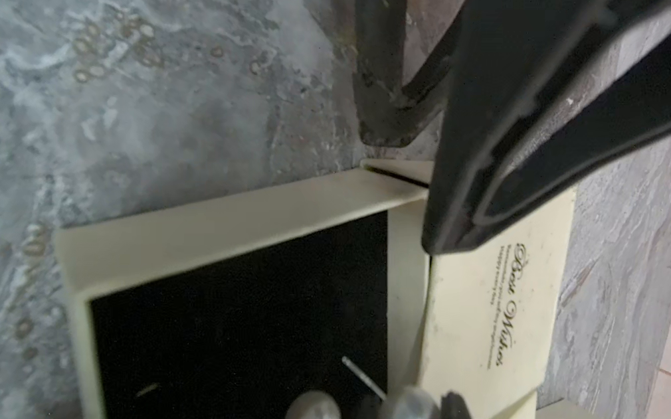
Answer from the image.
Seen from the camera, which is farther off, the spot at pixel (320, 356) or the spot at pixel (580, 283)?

spot at pixel (580, 283)

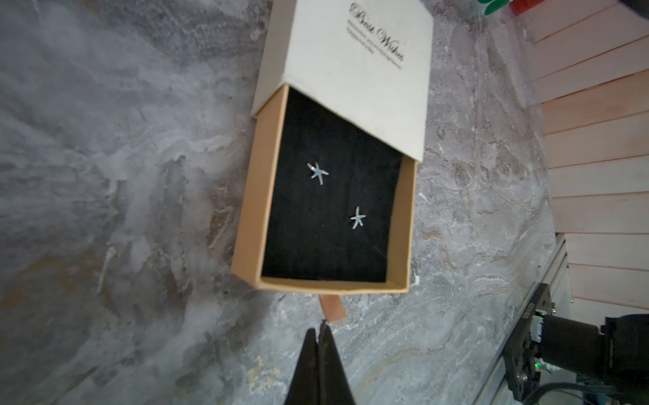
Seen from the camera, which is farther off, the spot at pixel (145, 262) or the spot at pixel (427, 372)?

spot at pixel (427, 372)

